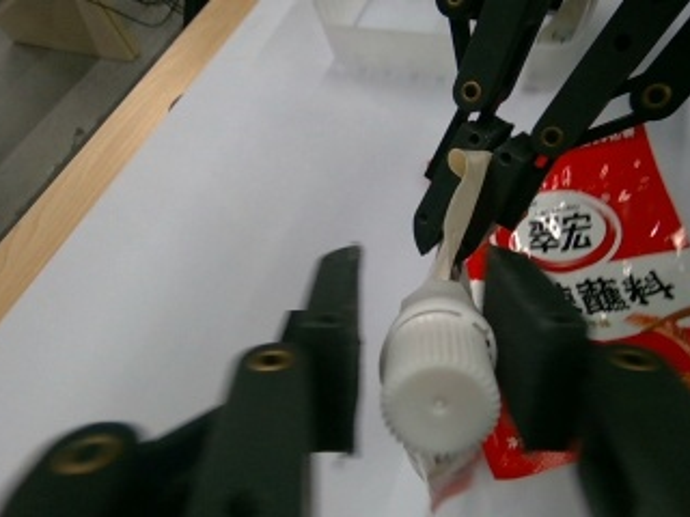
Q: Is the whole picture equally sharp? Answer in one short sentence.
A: No, the dark gripper parts nearest the camera are blurry.
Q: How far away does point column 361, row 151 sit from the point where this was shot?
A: 38.7 centimeters
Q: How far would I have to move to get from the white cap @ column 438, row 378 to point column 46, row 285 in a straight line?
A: 39.5 centimeters
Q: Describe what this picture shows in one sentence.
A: Black gripper jaws are on either side of an object with a ribbed white cap, while another black gripper holds a pale strip above it, over a white surface with a red packet bearing Chinese writing.
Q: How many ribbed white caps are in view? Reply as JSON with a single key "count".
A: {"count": 1}
